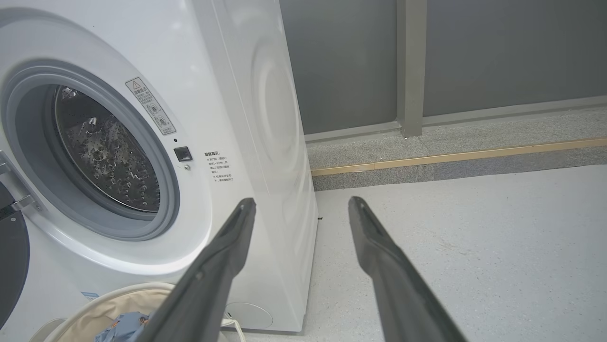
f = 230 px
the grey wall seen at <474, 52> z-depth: 1.00 m
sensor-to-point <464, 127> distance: 1.10 m
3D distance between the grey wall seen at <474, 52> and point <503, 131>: 0.37 m
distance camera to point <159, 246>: 0.47 m
